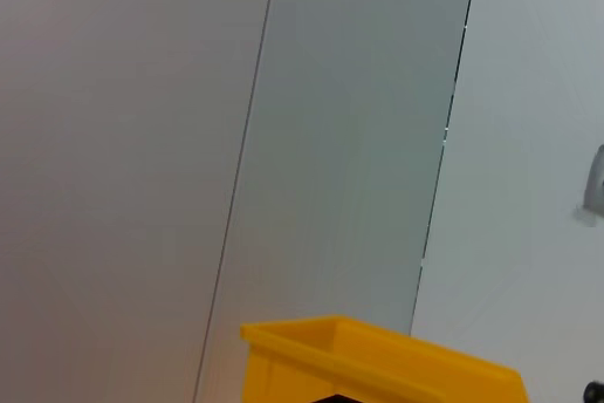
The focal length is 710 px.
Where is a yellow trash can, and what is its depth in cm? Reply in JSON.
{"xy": [304, 361], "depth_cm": 53.2}
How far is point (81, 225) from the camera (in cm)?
48.2
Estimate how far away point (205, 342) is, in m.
0.605
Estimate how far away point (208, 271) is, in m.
0.595
